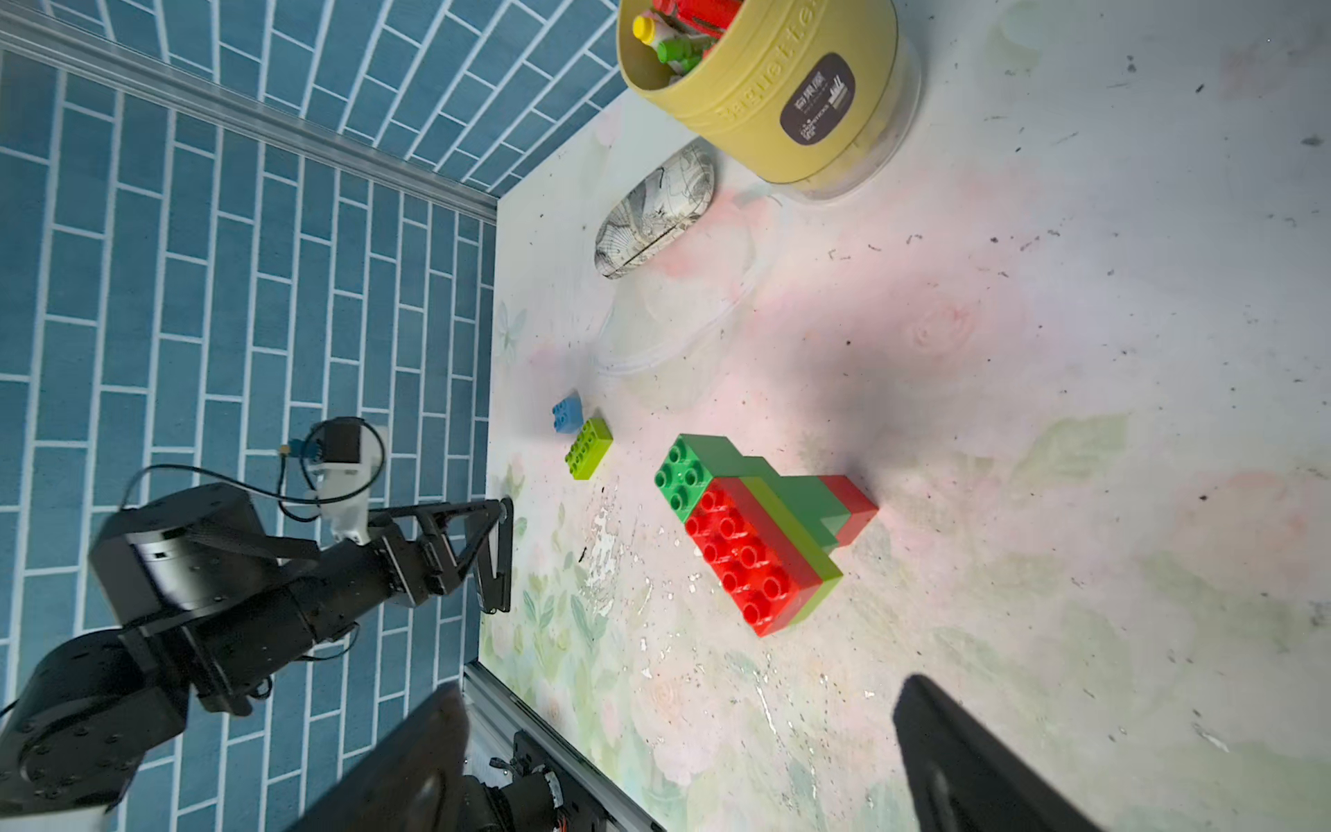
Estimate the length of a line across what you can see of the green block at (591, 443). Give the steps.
Actual span ~ 7.4 cm
Opposite edges: (572, 475), (604, 423)
Span in the image = sqrt((604 - 572)**2 + (475 - 423)**2) = 61 px
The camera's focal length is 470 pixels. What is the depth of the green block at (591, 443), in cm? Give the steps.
Depth = focal length * actual span / span in the image = 470 * 7.4 / 61 = 57.0 cm
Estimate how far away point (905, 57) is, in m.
0.280
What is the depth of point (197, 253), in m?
0.599
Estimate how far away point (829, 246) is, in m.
0.344
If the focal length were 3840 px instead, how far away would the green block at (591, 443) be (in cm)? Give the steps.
Depth = focal length * actual span / span in the image = 3840 * 7.4 / 61 = 465.8 cm
